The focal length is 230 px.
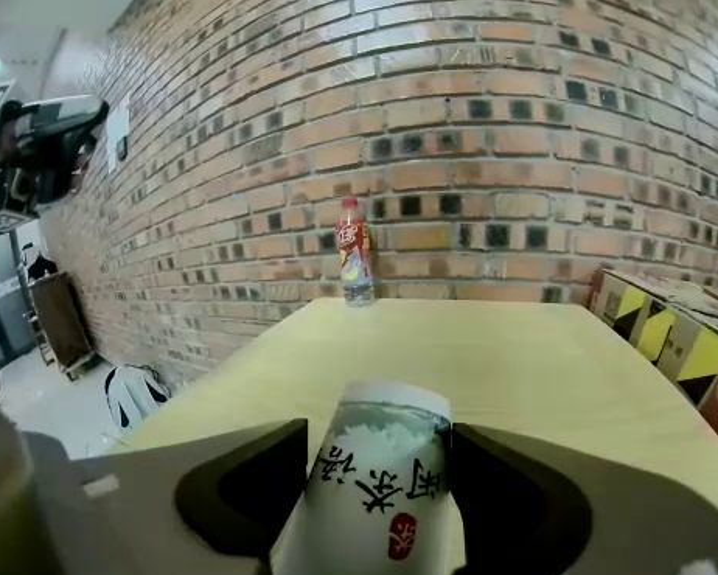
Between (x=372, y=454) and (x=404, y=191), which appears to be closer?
(x=372, y=454)

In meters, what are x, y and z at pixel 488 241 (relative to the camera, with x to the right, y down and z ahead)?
(0.232, -0.088, 0.386)

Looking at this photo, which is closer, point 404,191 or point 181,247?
point 404,191

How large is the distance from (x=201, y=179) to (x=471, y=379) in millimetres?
763

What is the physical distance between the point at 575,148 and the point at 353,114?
1.326 feet

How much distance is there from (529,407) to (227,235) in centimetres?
69.8

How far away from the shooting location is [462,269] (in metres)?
0.417

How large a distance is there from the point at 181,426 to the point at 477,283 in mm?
487

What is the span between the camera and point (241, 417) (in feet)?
0.625

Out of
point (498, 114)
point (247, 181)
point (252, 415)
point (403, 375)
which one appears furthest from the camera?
point (247, 181)

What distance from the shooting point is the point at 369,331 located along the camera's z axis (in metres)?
0.343

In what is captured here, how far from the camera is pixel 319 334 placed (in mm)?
349

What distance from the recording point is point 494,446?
0.054 metres

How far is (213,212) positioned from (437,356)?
649 millimetres

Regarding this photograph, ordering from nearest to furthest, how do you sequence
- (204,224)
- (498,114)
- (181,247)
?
(498,114) → (204,224) → (181,247)

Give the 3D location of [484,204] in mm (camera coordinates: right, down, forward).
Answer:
(216, -151, 372)

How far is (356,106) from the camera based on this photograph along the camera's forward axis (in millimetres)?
396

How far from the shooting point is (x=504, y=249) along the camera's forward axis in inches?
14.93

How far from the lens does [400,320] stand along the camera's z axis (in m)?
0.369

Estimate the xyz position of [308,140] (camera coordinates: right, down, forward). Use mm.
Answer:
(-106, -300, 446)

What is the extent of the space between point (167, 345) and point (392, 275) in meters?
1.096

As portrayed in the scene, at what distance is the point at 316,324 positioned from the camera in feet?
1.281

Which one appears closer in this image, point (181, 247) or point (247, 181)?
point (247, 181)
